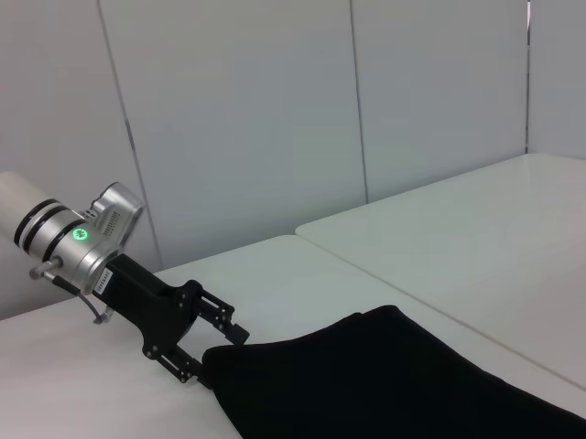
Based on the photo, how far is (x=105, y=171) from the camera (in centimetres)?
84.6

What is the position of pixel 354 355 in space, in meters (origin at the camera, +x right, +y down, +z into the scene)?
(0.057, 0.137, 0.563)

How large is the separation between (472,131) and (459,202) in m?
0.217

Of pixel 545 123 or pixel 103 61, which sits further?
pixel 545 123

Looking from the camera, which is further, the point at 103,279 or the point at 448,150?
the point at 448,150

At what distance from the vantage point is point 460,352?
0.555 meters

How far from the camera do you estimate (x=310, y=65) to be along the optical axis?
92.8 cm

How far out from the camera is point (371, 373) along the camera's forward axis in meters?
0.533

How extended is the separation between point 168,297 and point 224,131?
440mm

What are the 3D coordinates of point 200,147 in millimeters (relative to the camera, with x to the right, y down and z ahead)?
(-157, -118, 896)

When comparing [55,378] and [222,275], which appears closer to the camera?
[55,378]

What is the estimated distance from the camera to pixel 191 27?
0.830 meters

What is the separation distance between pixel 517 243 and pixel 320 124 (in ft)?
1.264

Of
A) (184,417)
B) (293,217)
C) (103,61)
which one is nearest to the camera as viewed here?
(184,417)

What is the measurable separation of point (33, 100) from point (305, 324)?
0.490m

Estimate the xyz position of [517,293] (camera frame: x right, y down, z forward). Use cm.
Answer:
(25.6, 8.5, 65.1)

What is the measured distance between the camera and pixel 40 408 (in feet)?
1.855

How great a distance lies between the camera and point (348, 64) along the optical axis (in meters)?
0.956

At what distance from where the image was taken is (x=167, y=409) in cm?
53.6

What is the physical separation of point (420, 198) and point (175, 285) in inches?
18.88

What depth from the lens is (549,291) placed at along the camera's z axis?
0.646m

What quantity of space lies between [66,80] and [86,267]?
14.70 inches

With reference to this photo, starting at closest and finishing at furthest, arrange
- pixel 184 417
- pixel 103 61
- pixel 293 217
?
pixel 184 417, pixel 103 61, pixel 293 217
